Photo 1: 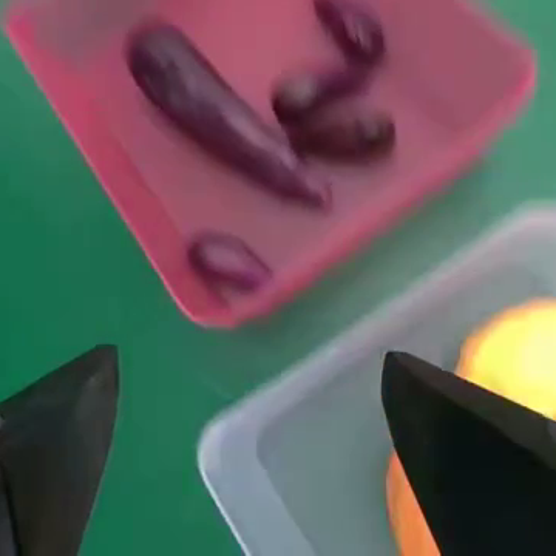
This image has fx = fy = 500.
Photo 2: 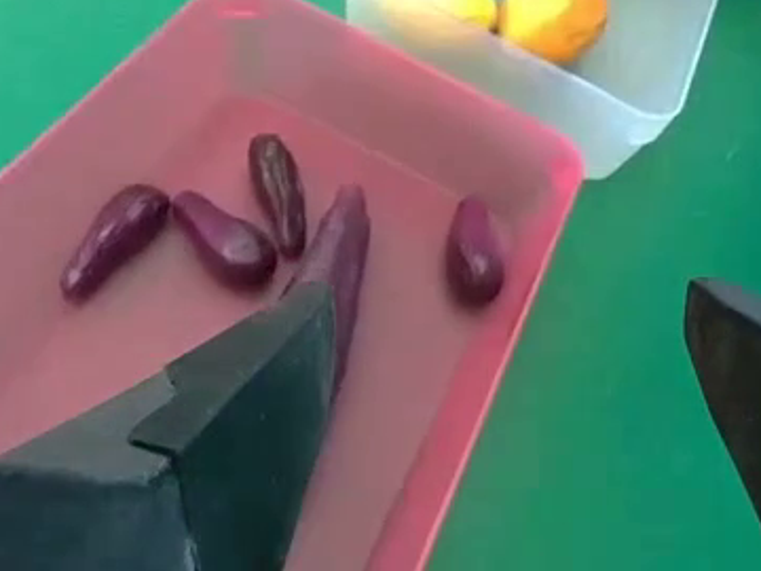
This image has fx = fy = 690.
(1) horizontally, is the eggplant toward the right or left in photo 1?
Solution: left
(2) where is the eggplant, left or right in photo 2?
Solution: left
